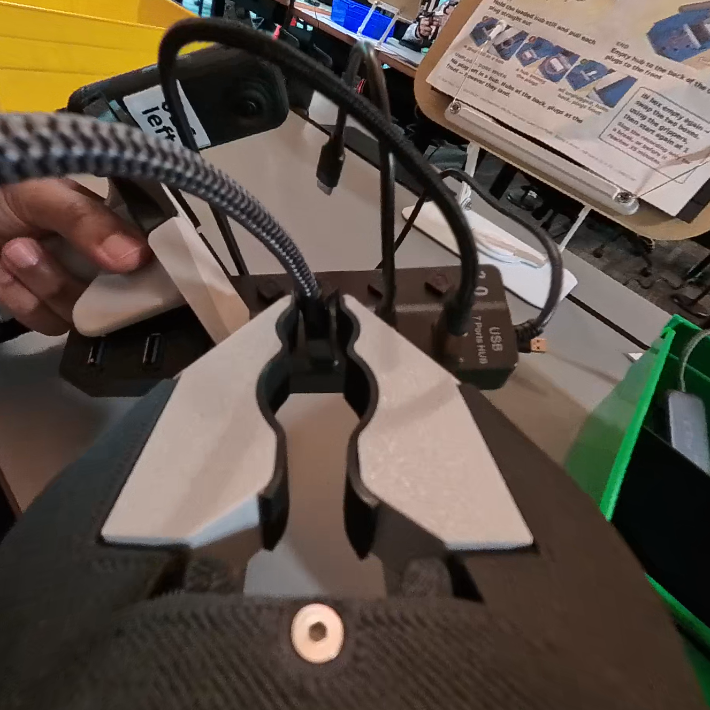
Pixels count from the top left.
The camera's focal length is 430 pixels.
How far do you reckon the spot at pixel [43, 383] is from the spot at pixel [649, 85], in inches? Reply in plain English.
I'd say 21.2 inches.
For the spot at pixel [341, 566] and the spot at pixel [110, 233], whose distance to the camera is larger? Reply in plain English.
That's the spot at pixel [341, 566].
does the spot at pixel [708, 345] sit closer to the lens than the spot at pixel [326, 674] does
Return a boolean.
false
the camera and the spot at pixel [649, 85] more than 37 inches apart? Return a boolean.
false
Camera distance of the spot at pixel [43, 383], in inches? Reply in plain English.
Somewhere near 8.6 inches.
